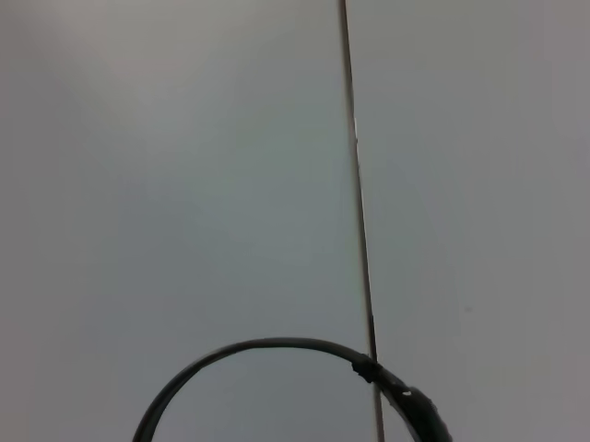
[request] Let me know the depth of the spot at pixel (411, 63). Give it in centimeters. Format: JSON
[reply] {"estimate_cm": 45.6}
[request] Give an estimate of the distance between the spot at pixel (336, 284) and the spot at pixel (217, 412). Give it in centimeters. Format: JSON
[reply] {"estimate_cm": 14.7}
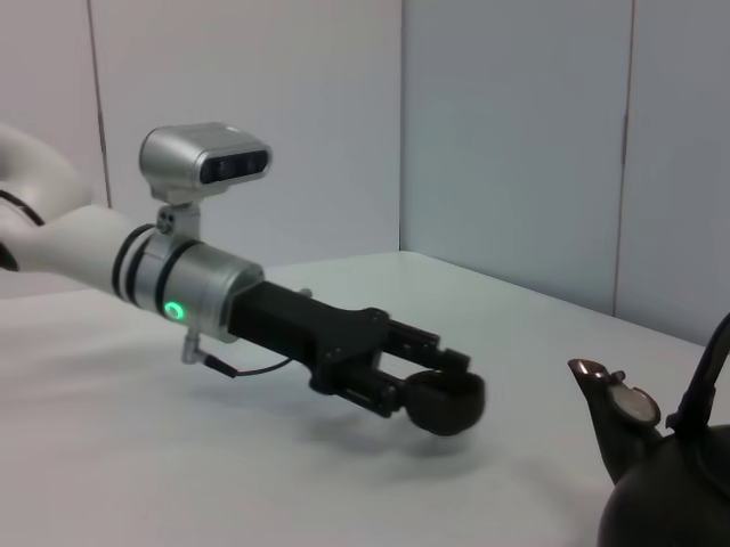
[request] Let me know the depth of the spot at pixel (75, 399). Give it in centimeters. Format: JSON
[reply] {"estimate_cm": 51.2}
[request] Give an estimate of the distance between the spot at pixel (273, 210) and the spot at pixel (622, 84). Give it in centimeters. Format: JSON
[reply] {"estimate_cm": 45.1}
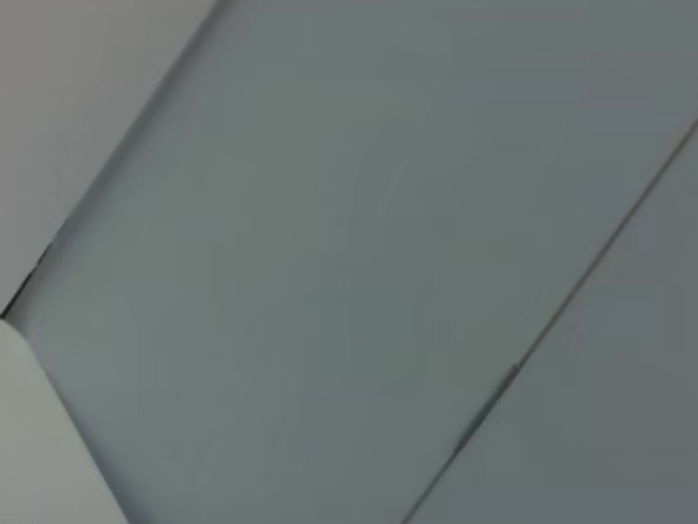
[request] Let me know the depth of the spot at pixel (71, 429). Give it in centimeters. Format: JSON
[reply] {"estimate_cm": 73.7}
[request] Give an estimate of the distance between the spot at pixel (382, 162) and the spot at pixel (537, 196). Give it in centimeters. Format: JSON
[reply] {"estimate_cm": 10.9}
